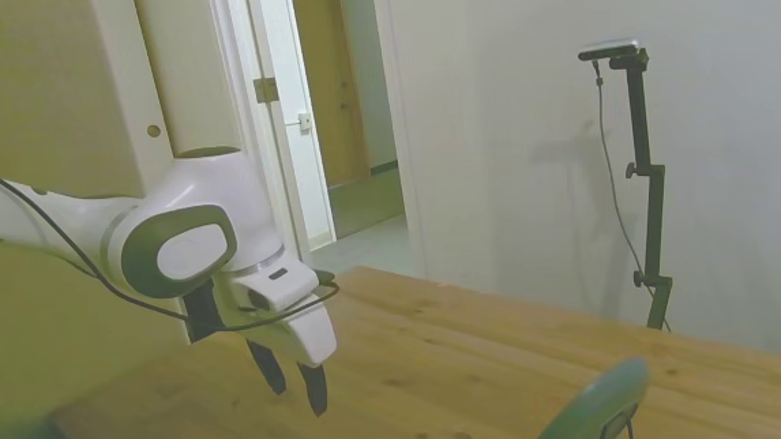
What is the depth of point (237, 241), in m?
0.566
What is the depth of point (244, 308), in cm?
62.8
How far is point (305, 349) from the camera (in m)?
0.592
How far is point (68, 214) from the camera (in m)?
0.550
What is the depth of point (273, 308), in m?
0.576
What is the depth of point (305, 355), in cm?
60.1
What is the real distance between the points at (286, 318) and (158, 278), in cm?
13.6
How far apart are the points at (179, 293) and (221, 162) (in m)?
0.139
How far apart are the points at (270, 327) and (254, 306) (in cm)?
4.9
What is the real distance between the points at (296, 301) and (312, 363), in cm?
7.5
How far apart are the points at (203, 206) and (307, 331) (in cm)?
17.3
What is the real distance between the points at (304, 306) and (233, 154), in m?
0.182
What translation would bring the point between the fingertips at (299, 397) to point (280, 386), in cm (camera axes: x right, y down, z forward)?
-3.2, -0.7, 2.3
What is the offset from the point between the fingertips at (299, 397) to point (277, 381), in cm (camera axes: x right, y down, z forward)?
-3.5, -1.5, 1.9
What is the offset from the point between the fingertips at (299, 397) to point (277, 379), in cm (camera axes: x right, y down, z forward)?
-3.4, -1.7, 1.9
